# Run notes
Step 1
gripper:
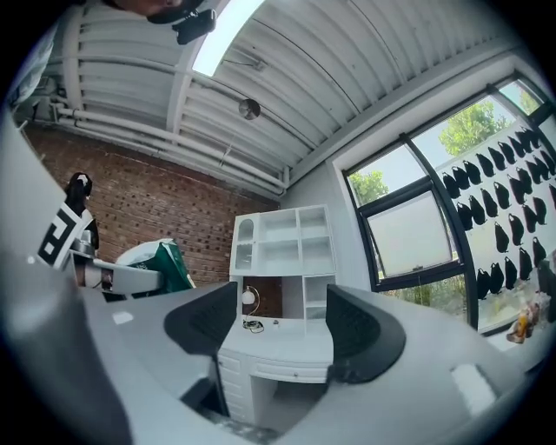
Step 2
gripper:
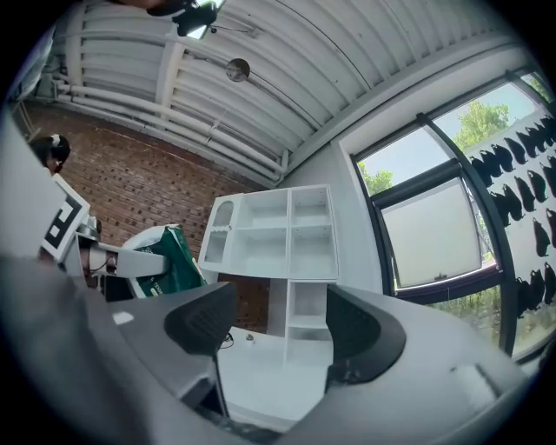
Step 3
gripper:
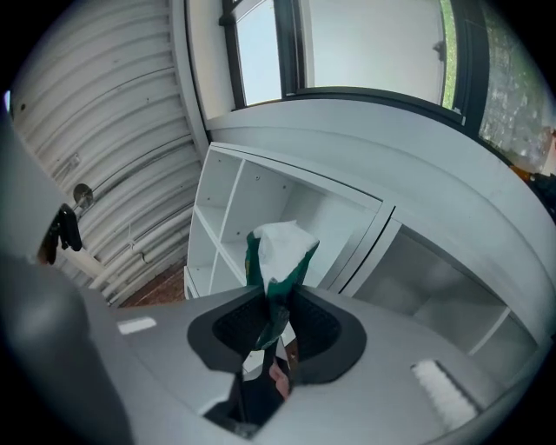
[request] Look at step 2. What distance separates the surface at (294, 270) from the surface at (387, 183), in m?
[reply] roughly 1.16 meters
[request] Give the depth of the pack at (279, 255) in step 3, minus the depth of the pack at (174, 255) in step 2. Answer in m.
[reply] -0.05 meters
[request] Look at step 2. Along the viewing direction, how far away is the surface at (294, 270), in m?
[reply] roughly 0.89 meters
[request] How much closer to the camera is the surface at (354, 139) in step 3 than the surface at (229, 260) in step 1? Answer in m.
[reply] 1.16 meters
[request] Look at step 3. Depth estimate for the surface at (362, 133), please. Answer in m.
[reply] roughly 0.26 meters
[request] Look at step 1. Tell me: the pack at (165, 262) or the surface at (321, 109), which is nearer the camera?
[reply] the pack at (165, 262)
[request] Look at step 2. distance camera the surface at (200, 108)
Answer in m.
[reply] roughly 1.12 meters
